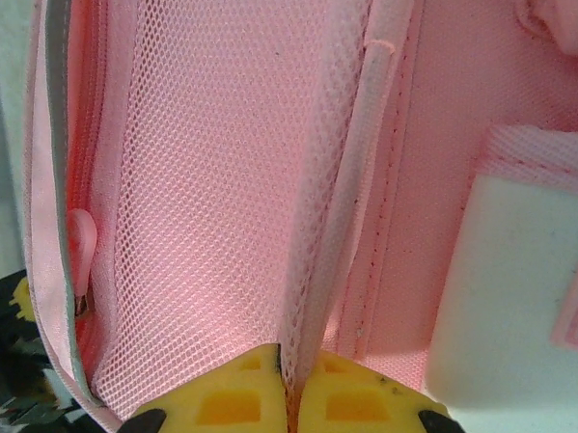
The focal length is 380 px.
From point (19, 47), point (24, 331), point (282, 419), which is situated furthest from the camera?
point (19, 47)

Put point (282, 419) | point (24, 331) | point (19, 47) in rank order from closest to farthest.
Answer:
point (282, 419)
point (24, 331)
point (19, 47)

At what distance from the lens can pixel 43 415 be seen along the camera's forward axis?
24.1 centimetres

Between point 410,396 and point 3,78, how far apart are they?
0.676m

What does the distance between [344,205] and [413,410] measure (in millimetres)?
38

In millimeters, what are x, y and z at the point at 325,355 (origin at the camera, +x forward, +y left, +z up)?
(84, -8, -31)

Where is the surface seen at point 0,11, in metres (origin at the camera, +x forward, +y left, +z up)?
(0.504, 0.379, 0.270)

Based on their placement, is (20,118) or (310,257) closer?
(310,257)

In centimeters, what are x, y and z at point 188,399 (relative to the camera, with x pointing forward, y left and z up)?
(6.7, 1.8, -3.3)

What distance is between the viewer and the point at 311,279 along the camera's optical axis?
0.077m

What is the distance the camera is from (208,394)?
0.226ft

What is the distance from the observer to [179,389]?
0.228 ft

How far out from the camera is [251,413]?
2.70 inches

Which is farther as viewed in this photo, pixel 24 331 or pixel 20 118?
pixel 20 118

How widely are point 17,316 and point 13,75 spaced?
0.438 metres

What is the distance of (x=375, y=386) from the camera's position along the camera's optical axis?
7.0 cm

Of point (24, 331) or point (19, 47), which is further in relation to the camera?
point (19, 47)

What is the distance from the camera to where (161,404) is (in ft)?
0.213

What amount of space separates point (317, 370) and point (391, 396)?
1.7cm

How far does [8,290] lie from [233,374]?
0.239 m

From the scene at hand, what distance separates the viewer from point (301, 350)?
0.079 m

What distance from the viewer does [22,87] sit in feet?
1.684

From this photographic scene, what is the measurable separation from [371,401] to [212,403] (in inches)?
1.14
